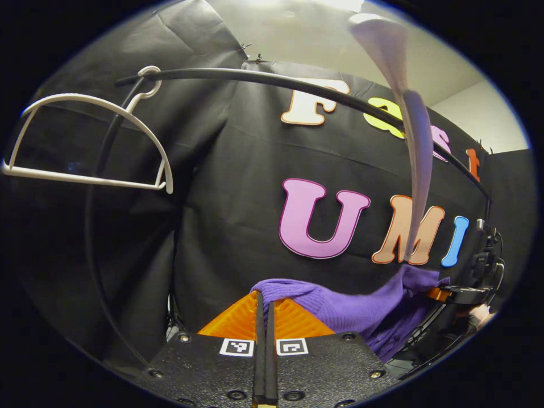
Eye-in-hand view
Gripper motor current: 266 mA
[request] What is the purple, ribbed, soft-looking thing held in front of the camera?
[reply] It is a piece of purple knitted fabric, probably a garment.
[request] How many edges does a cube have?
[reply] Twelve edges
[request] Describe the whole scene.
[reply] A wide-angle camera looks over a gripper with orange fingers that is holding purple knitted fabric. Behind it are black sheets with colourful letters on them, and a white hanger hangs from a dark curved bar on the left. Another gripper-like device is partly visible on the right.
[request] What's the straight distance from the spot at [270, 78] over to the point at [210, 105] in m?
[reply] 0.466 metres
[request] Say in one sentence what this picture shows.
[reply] It shows a gripper holding purple cloth near a hanging rack, with colourful letters on a black backdrop.
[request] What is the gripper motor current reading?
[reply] The gripper motor current is 266 mA.
